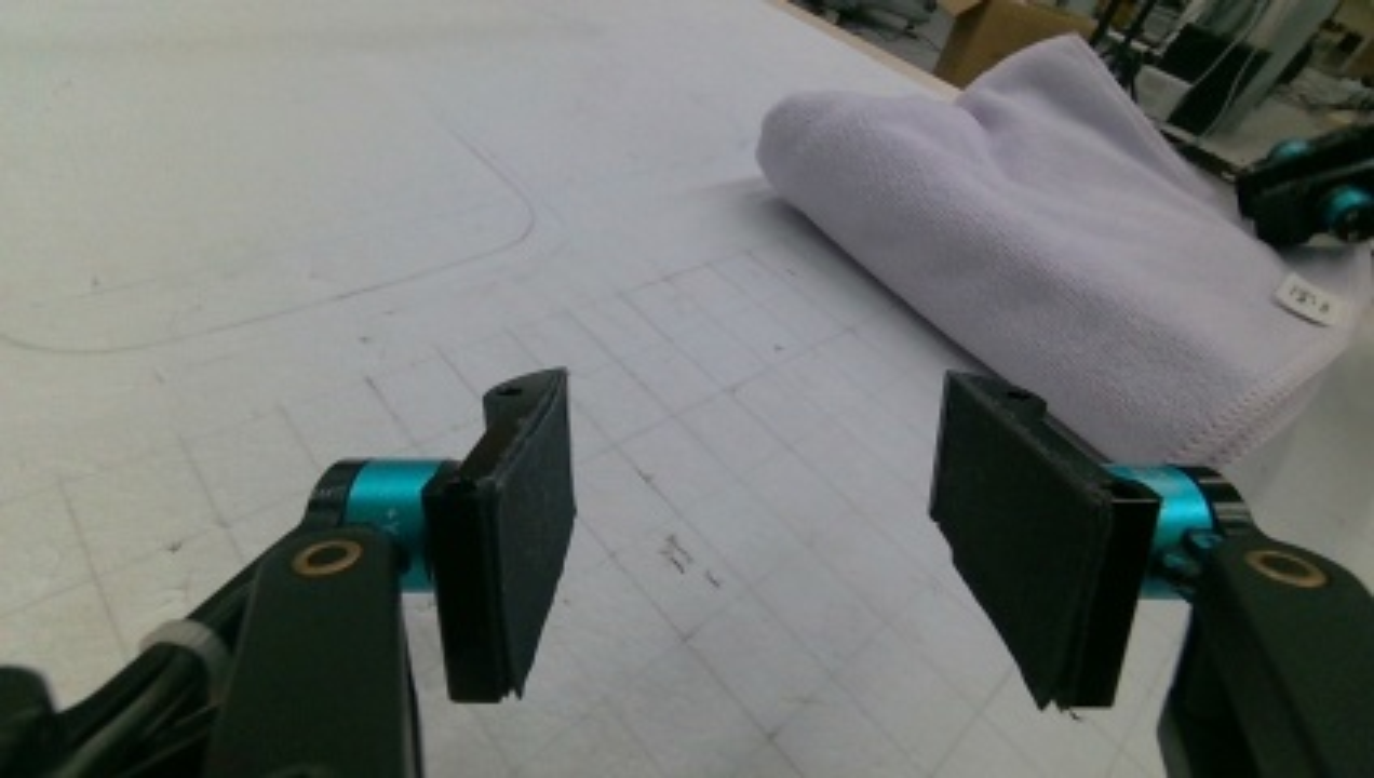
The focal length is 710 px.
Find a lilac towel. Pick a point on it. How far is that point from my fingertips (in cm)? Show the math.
Where the fingertips would meet: pixel (747, 435), depth ≈ 11.4 cm
Lilac towel: pixel (1012, 202), depth ≈ 23.6 cm
Forward = object depth - fingertip depth = 23.6 - 11.4 = 12.2 cm
Right of the fingertips ≈ 10.0 cm
Down from the fingertips ≈ -7.0 cm
Total distance = sqrt(forward^2 + right^2 + down^2) = sqrt(12.2^2 + 10.0^2 + (-7.0)^2) = 17.3 cm
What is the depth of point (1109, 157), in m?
0.290
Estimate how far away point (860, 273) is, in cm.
26.0
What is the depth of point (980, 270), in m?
0.225
